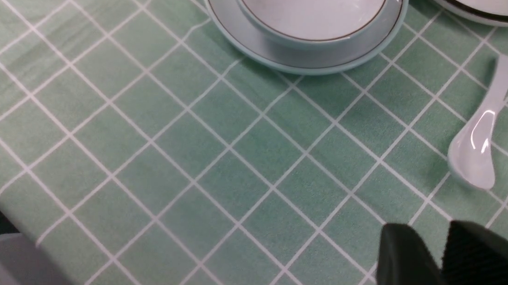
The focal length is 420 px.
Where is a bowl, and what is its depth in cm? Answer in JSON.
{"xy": [313, 8], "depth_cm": 34.1}
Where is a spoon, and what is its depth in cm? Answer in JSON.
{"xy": [470, 154], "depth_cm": 34.1}
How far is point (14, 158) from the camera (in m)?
0.320
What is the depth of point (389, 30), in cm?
36.3
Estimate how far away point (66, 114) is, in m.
0.335
